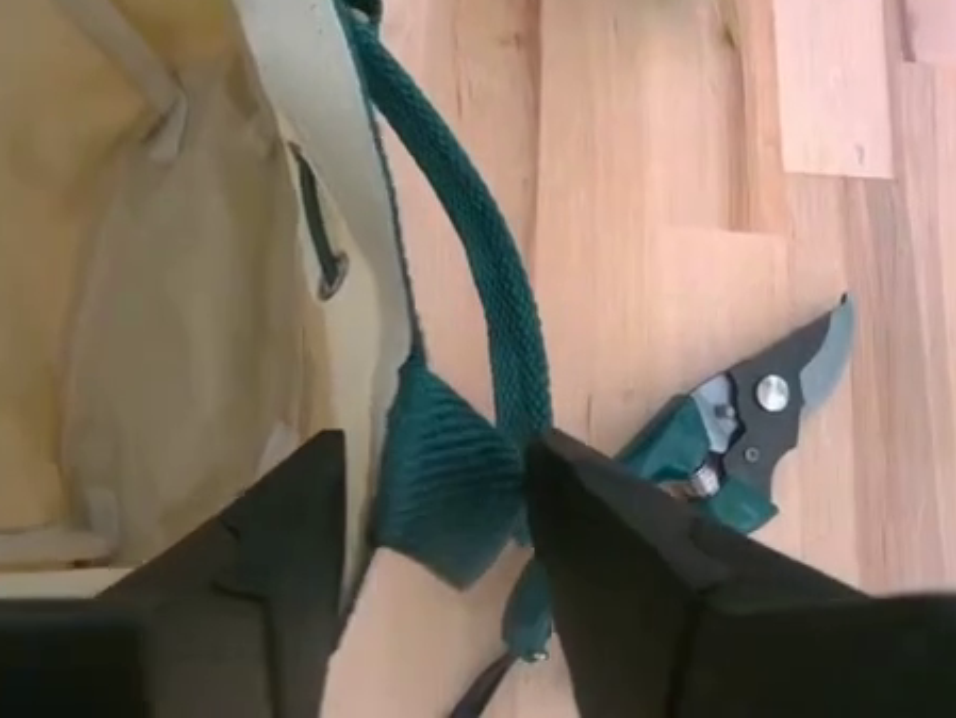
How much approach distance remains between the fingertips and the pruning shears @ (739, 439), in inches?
4 inches

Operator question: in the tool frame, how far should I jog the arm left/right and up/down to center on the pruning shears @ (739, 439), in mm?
109 millimetres right and 55 millimetres down

